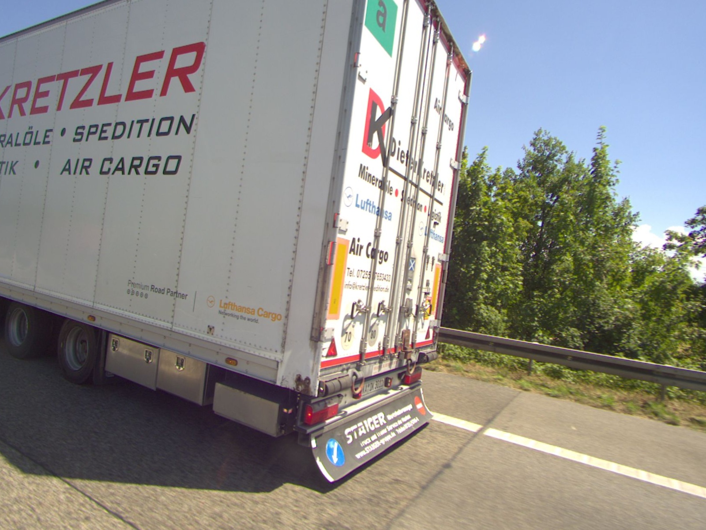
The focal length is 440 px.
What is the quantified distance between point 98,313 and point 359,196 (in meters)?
2.97

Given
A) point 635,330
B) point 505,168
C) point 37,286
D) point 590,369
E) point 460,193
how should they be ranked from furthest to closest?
point 635,330 → point 590,369 → point 37,286 → point 505,168 → point 460,193

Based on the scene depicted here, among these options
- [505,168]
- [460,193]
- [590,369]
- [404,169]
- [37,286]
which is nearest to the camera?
[460,193]

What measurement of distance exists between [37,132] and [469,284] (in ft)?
16.9

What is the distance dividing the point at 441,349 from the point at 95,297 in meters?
3.48

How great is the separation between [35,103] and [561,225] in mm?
12983

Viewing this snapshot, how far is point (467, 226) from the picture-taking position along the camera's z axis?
256cm

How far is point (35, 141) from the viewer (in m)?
4.94

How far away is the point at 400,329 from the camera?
2657mm

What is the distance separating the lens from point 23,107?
5163mm

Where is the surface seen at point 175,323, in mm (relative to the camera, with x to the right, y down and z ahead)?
(-1507, 481, 3617)

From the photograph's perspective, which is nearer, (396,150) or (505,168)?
(396,150)

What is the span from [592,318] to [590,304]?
323mm

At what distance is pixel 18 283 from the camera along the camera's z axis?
16.1 ft

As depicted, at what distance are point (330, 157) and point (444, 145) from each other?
793mm

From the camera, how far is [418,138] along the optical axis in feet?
8.87

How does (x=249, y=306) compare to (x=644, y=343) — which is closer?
(x=249, y=306)

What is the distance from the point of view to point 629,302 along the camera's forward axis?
1103 cm

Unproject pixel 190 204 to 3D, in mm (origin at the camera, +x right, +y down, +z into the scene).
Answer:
(-1373, -493, 3620)

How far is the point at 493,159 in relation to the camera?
10.1 ft

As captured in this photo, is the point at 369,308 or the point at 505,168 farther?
the point at 505,168

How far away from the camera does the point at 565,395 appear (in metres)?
7.32

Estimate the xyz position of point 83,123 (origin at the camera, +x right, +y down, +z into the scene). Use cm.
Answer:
(-281, -142, 443)
